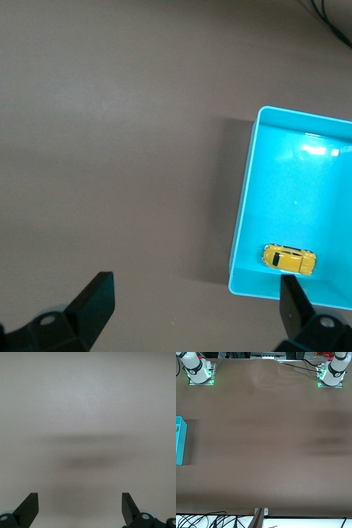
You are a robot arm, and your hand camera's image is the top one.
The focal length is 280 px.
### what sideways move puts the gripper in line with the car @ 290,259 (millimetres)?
Probably 154 millimetres to the right.

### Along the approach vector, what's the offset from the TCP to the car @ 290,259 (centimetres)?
The car @ 290,259: 37.1 centimetres.

